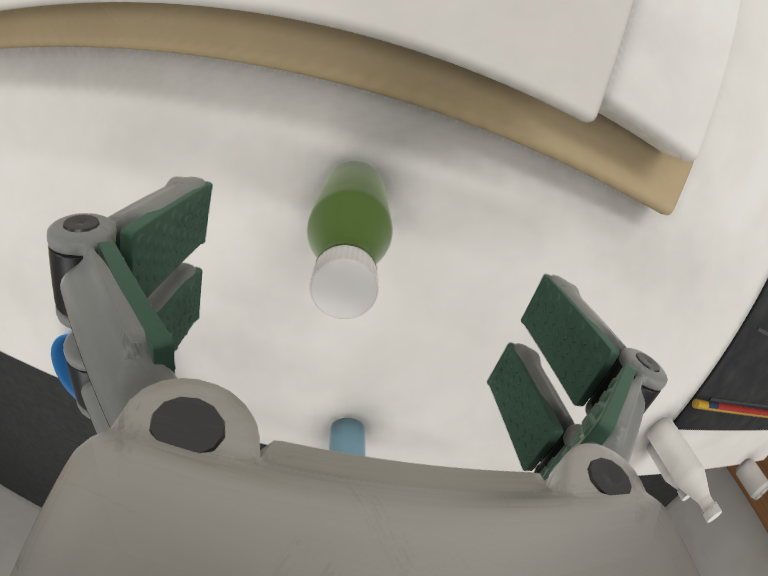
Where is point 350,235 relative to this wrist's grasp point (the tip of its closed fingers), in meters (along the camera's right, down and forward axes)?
(-0.011, -0.028, 0.062)

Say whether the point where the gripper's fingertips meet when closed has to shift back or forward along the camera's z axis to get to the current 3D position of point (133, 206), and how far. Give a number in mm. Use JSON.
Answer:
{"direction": "back", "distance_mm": 51}

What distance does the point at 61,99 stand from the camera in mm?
256

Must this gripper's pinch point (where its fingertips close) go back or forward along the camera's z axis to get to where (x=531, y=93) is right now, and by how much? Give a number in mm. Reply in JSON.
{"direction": "forward", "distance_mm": 70}

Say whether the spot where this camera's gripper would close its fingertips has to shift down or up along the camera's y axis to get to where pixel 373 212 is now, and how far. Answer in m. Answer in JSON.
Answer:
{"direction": "up", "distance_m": 0.044}

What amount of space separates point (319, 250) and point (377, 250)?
0.100 feet

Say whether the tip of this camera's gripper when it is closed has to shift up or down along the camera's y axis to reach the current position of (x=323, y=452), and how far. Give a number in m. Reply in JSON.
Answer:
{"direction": "down", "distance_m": 0.017}

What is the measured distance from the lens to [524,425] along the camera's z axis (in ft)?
0.383

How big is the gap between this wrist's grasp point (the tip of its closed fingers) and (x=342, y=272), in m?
0.037

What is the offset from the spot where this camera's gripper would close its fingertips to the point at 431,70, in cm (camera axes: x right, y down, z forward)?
(3.9, -15.7, 11.6)

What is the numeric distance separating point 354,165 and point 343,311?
0.159 meters

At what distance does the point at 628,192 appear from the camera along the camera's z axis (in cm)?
29.6

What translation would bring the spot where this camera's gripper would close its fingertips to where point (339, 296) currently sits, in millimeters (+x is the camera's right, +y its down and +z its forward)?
(-14, 1, 39)

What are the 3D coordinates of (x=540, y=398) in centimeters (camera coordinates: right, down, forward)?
(5.0, 3.5, 11.4)

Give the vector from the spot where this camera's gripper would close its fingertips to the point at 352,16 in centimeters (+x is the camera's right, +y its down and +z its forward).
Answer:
(-1.1, -14.8, 4.4)

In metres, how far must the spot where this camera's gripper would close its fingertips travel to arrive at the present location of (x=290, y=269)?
0.244

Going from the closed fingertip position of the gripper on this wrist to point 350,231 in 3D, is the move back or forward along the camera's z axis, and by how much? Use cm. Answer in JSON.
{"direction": "forward", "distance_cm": 6.4}

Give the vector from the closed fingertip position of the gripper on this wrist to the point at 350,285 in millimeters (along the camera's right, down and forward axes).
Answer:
(-9, -4, 37)

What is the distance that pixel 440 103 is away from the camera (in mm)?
258

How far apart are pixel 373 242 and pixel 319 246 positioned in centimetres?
2.8
